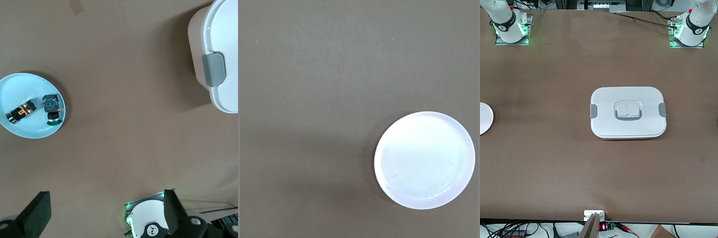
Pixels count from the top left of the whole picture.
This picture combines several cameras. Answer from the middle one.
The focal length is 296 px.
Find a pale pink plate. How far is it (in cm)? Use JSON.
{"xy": [424, 159], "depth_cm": 55.5}
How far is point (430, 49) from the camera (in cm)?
52.3
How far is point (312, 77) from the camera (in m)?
0.535
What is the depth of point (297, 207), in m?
0.584
